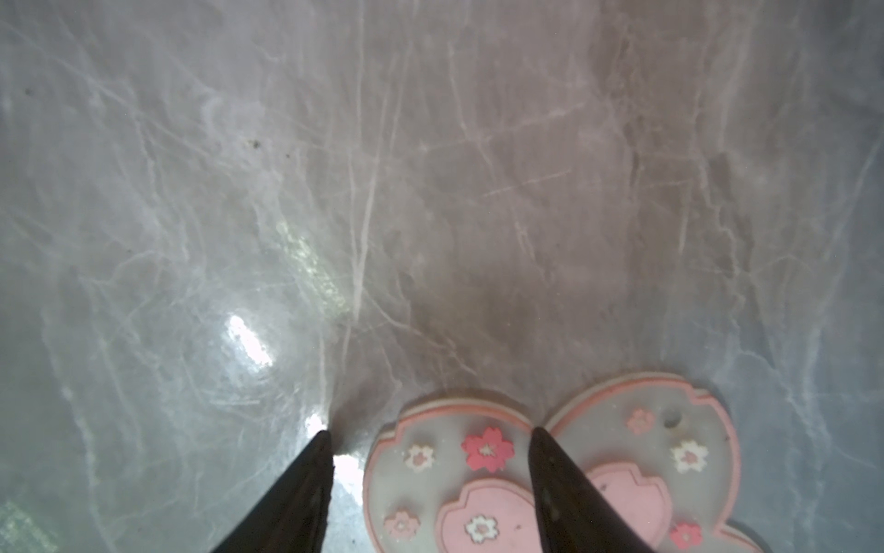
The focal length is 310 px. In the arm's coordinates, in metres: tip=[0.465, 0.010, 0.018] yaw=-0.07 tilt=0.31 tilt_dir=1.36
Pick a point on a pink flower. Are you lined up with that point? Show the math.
Pink flower: pixel (489, 450)
Spot straight below the gripper: (432, 440)
Offset right in the image ≈ 0.018 m
Offset up in the image ≈ -0.003 m
Image right, in the arm's axes = (cos(yaw), sin(yaw)) = (cos(-0.07), sin(-0.07)) = (0.998, -0.070)
Image up, in the arm's axes = (-sin(yaw), cos(yaw)) = (0.070, 0.998)
Move = offset right × image right + offset up × image up = 0.018 × (0.998, -0.070) + (-0.003) × (0.070, 0.998) = (0.018, -0.004) m
New position = tip + move = (0.465, 0.010) + (0.018, -0.004) = (0.483, 0.006) m
Distance to move = √(0.018² + (-0.004)²) = 0.018 m
Lined up (within 0.02 m)? 0.018 < 0.02, so yes
